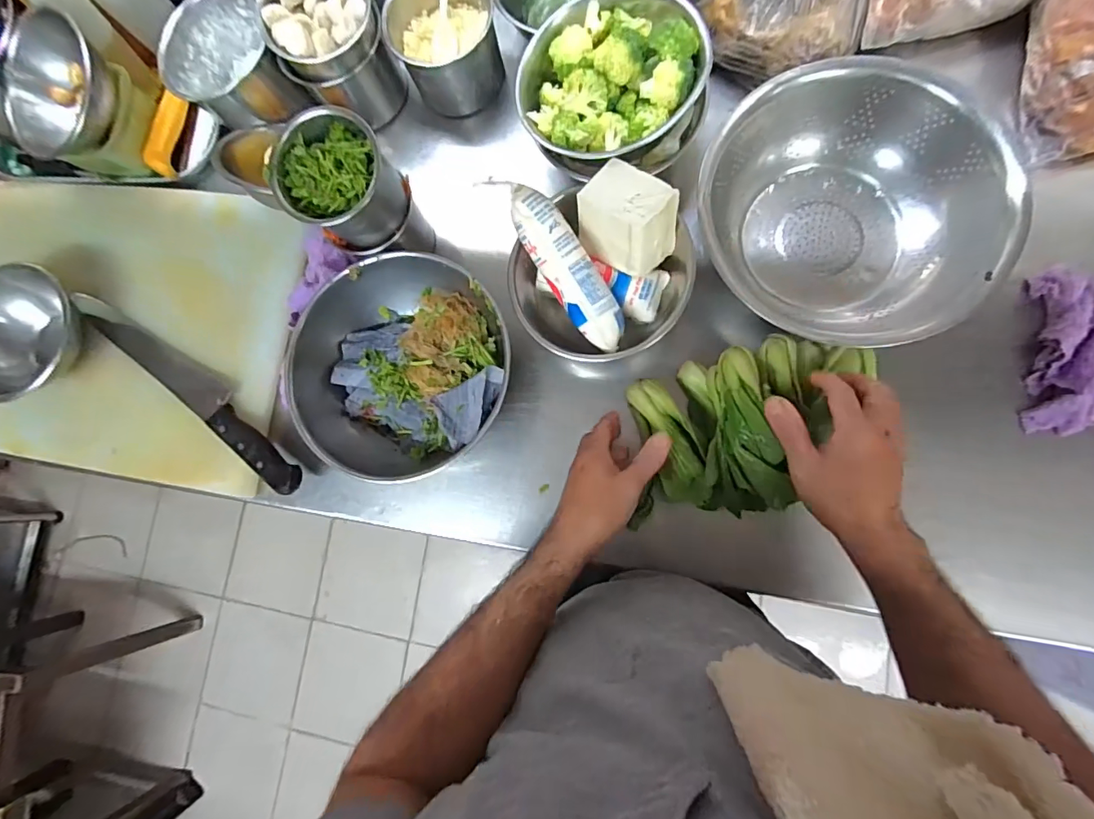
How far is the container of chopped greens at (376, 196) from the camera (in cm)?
44.2
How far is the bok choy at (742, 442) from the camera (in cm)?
42.5
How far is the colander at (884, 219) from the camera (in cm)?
45.5
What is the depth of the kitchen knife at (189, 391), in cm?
53.1
